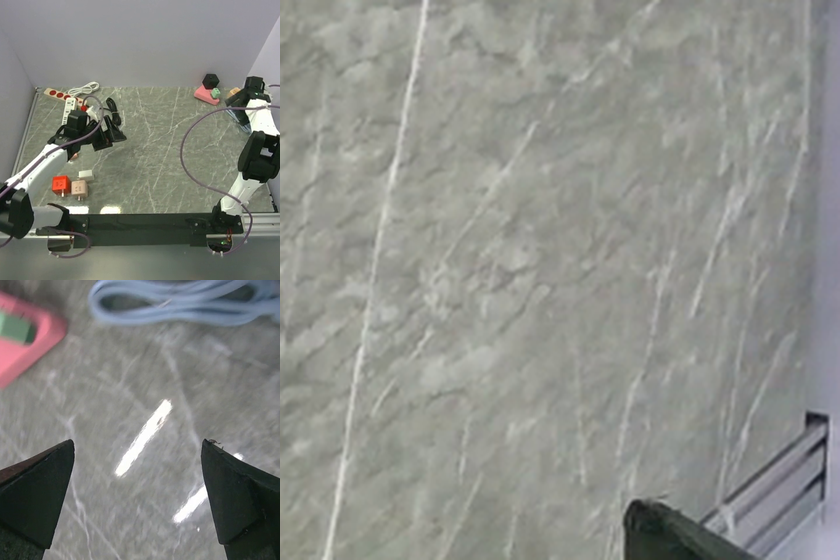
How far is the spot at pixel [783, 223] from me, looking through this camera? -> 28.2 in.
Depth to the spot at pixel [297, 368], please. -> 13.9 in.
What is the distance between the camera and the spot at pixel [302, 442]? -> 14.2 in.
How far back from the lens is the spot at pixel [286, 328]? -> 13.7 in.
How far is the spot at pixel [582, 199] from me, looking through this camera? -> 19.8 in.
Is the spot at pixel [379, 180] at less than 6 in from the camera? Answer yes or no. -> No.
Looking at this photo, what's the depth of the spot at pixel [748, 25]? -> 24.9 in.
